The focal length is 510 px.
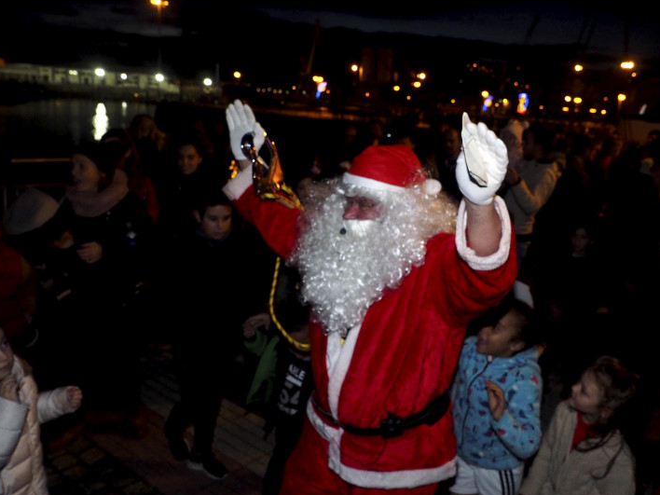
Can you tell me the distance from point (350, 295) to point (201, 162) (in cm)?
412

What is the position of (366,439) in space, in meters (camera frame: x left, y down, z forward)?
(-0.17, 0.89, 2.38)

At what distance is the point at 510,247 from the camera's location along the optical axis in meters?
1.79

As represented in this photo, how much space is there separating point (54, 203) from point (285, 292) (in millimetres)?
2218

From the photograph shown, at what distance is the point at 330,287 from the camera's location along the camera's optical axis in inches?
95.5

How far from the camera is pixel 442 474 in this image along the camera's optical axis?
2.43 m

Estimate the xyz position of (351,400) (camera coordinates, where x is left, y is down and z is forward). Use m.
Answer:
(-0.10, 0.69, 2.33)

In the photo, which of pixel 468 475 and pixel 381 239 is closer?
pixel 381 239

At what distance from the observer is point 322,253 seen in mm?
2547

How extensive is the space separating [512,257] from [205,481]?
3010 millimetres

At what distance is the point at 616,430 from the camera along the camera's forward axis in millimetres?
2595

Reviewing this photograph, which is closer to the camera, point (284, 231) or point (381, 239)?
point (381, 239)

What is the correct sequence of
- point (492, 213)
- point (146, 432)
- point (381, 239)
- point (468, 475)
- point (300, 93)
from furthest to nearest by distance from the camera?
point (300, 93) → point (146, 432) → point (468, 475) → point (381, 239) → point (492, 213)

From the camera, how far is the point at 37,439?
2770mm

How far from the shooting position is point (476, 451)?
2.75m

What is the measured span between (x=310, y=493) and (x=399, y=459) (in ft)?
1.68

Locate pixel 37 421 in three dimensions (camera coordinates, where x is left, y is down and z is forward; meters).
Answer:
(1.51, 0.91, 2.79)

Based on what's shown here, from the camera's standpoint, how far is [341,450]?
2.42 m

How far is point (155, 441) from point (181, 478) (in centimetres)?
53

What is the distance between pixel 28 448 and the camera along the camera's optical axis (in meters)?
2.70

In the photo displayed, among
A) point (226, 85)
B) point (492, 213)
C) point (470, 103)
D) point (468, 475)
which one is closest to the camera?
point (492, 213)

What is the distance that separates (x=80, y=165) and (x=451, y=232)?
3291mm

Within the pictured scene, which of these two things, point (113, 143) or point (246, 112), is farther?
point (113, 143)
